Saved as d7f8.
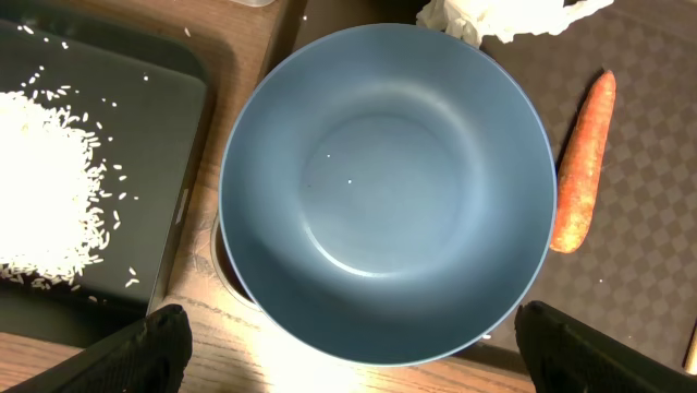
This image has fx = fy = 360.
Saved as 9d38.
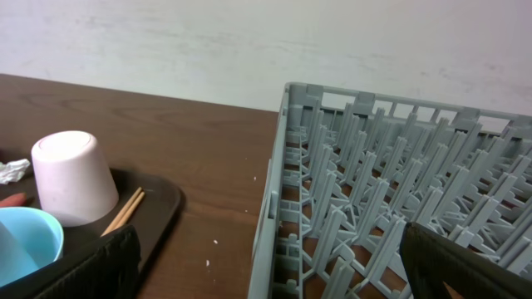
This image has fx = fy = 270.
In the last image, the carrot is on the left.
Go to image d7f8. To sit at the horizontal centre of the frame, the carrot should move left.
